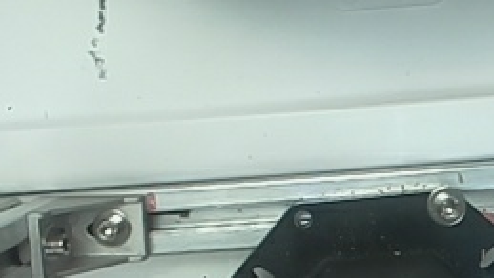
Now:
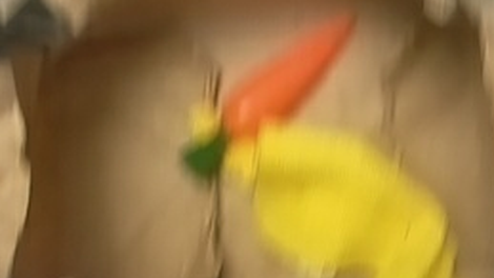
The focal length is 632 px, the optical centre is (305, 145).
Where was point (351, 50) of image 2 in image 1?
out of view
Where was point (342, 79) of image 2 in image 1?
out of view
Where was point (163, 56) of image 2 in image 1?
out of view
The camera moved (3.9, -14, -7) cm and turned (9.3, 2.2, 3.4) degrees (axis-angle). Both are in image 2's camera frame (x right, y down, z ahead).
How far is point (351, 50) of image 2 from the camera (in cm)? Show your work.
Match in image 1: out of view, so can't triangulate
Depth by eye ≈ 37.0 cm
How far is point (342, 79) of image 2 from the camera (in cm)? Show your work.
Match in image 1: out of view, so can't triangulate
Depth by eye ≈ 36.8 cm
